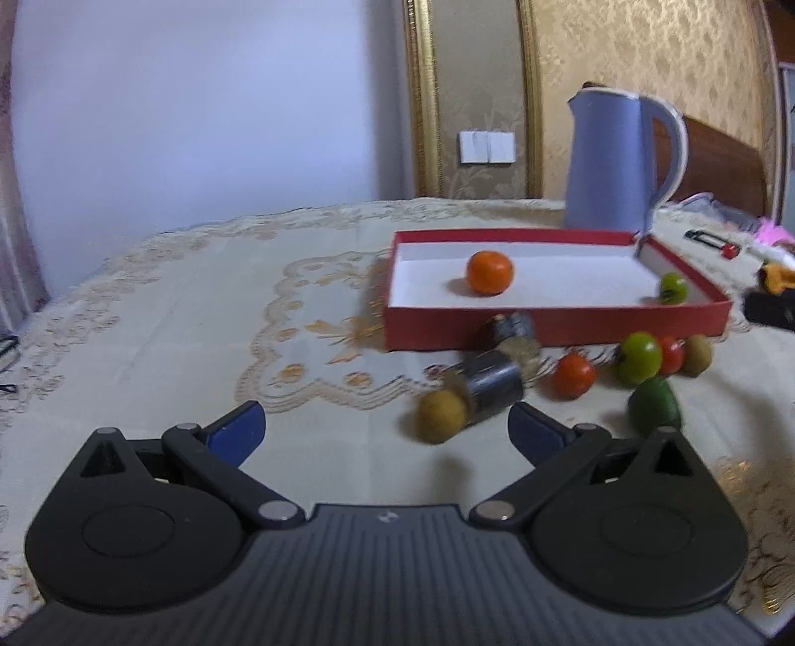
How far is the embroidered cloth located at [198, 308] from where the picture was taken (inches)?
13.7 in
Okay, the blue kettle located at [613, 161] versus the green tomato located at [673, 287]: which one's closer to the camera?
The green tomato
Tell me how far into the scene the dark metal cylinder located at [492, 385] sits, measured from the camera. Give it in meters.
0.184 m
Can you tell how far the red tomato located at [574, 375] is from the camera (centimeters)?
19.8 cm
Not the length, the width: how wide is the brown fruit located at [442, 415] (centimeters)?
2.8 cm
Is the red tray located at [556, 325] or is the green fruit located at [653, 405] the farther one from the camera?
The red tray
